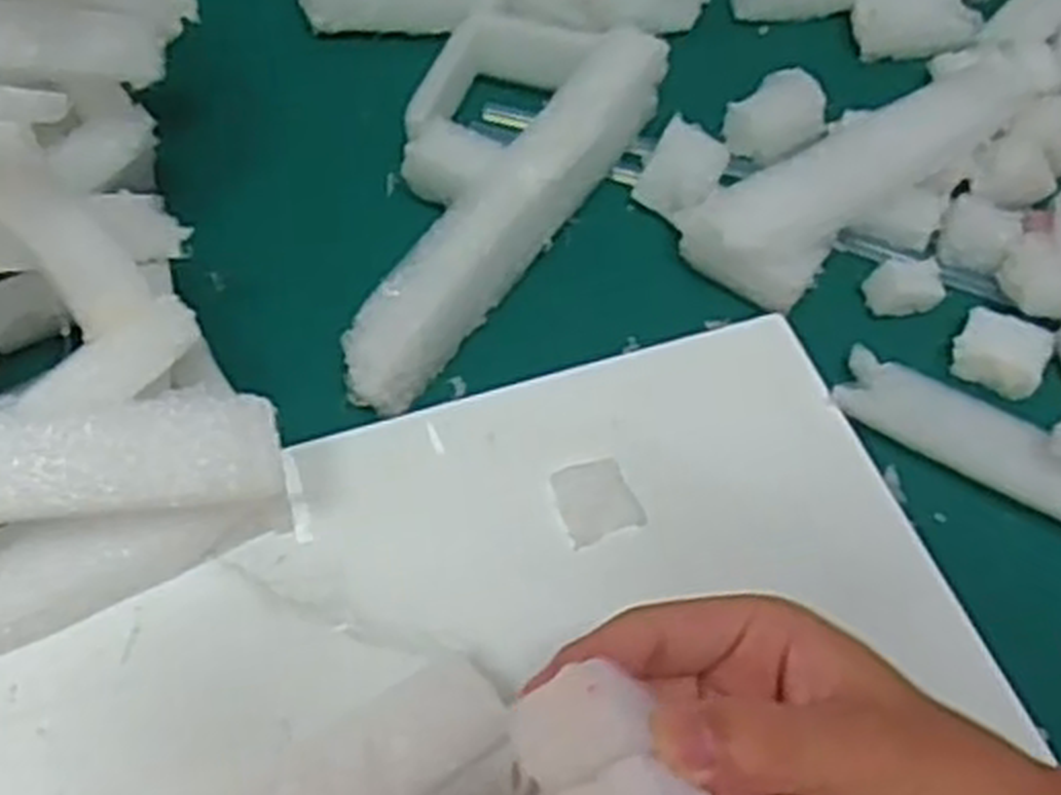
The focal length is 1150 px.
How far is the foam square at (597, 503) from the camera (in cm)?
41.1
